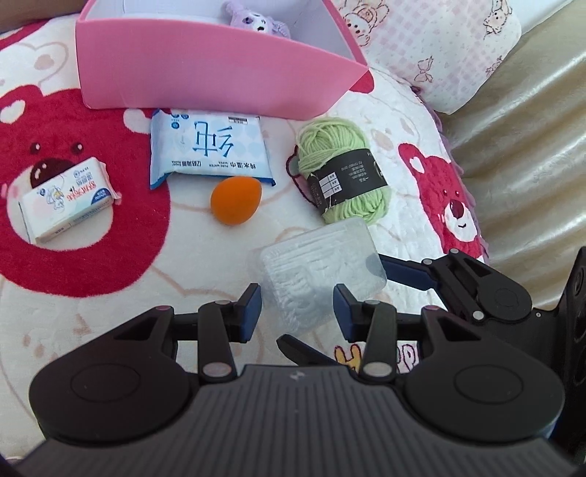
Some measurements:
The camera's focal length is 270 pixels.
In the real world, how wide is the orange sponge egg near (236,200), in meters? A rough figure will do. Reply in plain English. The orange sponge egg near (236,200) is roughly 0.04 m across.
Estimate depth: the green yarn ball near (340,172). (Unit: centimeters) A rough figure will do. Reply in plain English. The camera sees the green yarn ball near (340,172) at a depth of 25 cm.
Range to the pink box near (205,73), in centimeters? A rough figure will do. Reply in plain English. The pink box near (205,73) is at a depth of 21 cm.
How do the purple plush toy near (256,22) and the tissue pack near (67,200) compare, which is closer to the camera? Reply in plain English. In the depth comparison of the purple plush toy near (256,22) and the tissue pack near (67,200), the closer one is the tissue pack.
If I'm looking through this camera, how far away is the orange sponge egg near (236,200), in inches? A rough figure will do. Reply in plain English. From the viewpoint of this photo, the orange sponge egg near (236,200) is 9 in away.
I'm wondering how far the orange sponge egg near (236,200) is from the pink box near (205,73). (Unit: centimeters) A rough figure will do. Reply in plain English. Measured point to point, the pink box near (205,73) and the orange sponge egg near (236,200) are 12 cm apart.
